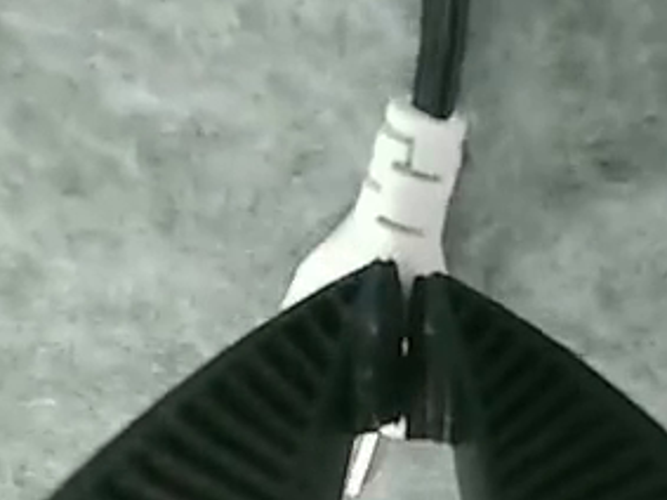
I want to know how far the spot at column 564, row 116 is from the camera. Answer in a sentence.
The camera is 4.9 inches from the spot at column 564, row 116.
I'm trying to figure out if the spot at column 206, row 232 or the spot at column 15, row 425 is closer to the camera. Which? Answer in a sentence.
That would be the spot at column 206, row 232.
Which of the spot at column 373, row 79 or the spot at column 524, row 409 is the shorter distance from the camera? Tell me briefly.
Closer: the spot at column 524, row 409
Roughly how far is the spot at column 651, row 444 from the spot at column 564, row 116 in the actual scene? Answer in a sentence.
They're about 1.6 inches apart.
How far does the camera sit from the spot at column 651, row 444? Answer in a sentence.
It's roughly 3.9 inches from the lens.
